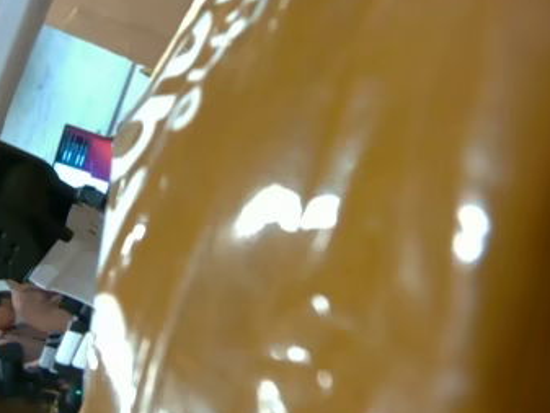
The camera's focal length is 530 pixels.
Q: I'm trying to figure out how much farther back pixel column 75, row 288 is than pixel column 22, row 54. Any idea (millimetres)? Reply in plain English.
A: Relative to pixel column 22, row 54, pixel column 75, row 288 is further back by 97 mm.
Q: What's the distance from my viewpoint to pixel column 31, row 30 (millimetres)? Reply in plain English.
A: Measured from the camera, pixel column 31, row 30 is 303 mm away.
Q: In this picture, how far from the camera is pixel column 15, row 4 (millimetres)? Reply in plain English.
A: In camera coordinates, pixel column 15, row 4 has a depth of 287 mm.
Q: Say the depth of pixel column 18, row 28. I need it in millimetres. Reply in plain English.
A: The distance from the camera to pixel column 18, row 28 is 297 mm.
